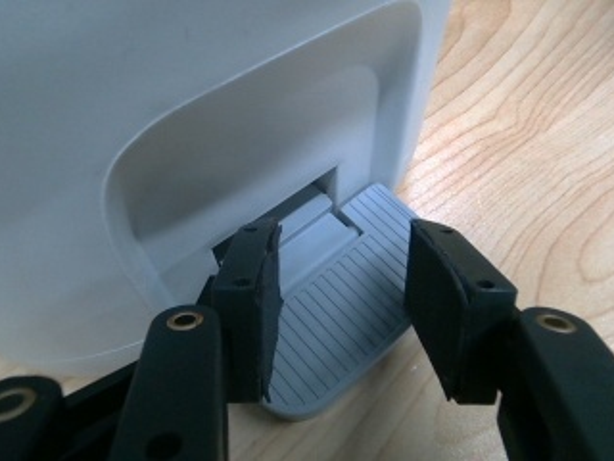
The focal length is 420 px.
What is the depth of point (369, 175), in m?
0.118
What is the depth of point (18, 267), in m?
0.065
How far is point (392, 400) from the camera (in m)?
0.106
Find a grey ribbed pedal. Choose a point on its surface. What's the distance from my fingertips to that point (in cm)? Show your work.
Where the fingertips would meet: pixel (338, 258), depth: about 11.4 cm
Grey ribbed pedal: pixel (344, 319), depth: about 9.6 cm
Forward = object depth - fingertip depth = 9.6 - 11.4 = -1.8 cm
Right of the fingertips: about 0.0 cm
Down from the fingertips: about 1.3 cm
Total distance = sqrt(forward^2 + right^2 + down^2) = sqrt((-1.8)^2 + 0.0^2 + 1.3^2) = 2.2 cm
